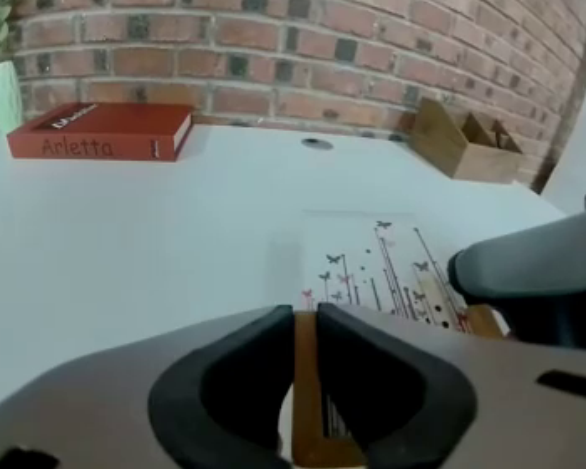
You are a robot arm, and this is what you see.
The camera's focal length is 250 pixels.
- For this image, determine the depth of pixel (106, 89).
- 13.3 inches
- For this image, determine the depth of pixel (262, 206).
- 10.0 inches
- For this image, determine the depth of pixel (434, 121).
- 16.0 inches
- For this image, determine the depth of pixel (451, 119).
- 14.4 inches
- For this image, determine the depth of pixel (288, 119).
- 17.6 inches
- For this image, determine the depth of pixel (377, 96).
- 17.6 inches
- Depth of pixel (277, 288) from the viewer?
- 7.2 inches
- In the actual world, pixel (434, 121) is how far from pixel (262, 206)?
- 15.1 inches
